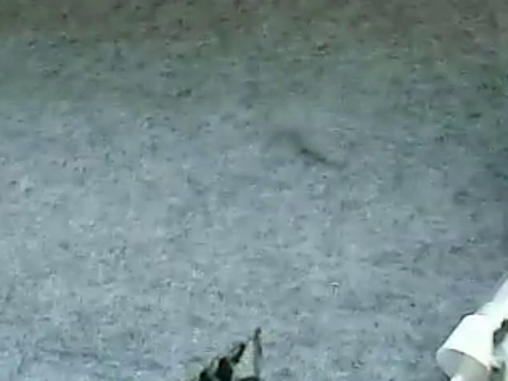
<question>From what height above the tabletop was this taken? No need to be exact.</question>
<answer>Roughly 24 cm</answer>
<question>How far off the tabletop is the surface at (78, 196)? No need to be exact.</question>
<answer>Roughly 0 cm</answer>
